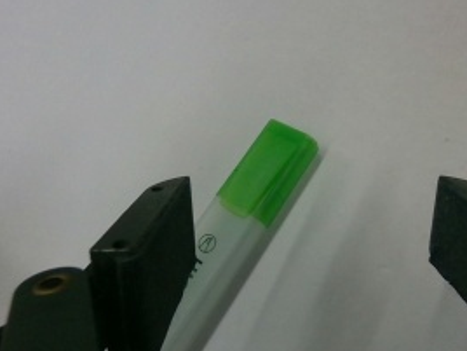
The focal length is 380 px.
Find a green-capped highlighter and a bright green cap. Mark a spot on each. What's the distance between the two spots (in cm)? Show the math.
Green-capped highlighter: pixel (237, 219), depth ≈ 14.2 cm
Bright green cap: pixel (260, 184), depth ≈ 14.6 cm
Offset across the image ≈ 1.5 cm
Depth offset = 14.6 − 14.2 = 0.4 cm
Distance = √(offset across the image² + depth offset²) = √(1.5² + 0.4²) = 1.6 cm
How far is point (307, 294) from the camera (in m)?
0.138
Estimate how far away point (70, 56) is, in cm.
23.0
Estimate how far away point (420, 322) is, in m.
0.126
